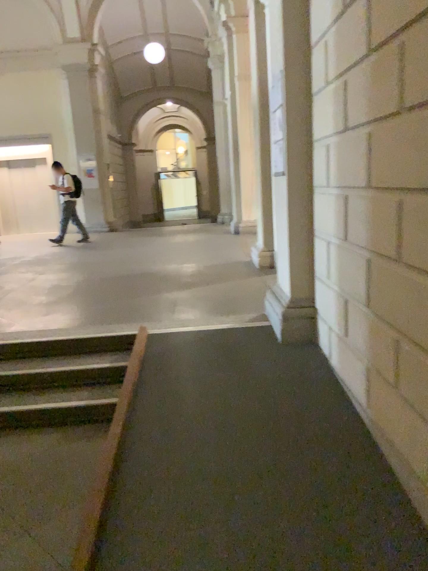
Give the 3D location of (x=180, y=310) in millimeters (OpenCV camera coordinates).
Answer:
(-294, 279, 4297)

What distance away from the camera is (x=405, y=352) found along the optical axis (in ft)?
6.07

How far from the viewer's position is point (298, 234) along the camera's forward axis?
10.9 ft

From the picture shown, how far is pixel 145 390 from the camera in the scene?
2.88 meters

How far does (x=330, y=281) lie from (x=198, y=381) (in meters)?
1.02

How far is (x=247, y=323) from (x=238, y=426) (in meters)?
1.42

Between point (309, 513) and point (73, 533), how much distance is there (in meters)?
1.09

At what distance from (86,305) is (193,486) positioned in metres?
2.80

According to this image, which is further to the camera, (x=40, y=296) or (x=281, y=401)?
(x=40, y=296)

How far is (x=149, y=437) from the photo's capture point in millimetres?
2422

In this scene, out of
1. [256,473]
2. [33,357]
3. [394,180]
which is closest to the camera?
[394,180]

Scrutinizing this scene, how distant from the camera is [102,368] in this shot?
11.7 feet

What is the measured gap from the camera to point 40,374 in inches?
139

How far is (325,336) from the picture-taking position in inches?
123

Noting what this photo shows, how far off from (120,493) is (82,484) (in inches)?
22.5

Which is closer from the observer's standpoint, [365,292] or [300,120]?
[365,292]

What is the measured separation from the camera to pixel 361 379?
243 cm

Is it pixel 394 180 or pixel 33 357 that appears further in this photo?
pixel 33 357

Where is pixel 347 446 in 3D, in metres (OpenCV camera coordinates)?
(0.64, 0.79, 2.25)

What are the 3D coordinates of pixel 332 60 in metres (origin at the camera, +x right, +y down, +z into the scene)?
(0.64, -1.17, 2.54)

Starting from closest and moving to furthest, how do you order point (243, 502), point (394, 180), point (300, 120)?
point (394, 180), point (243, 502), point (300, 120)

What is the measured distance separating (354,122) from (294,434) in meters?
1.54

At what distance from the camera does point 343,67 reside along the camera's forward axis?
236cm
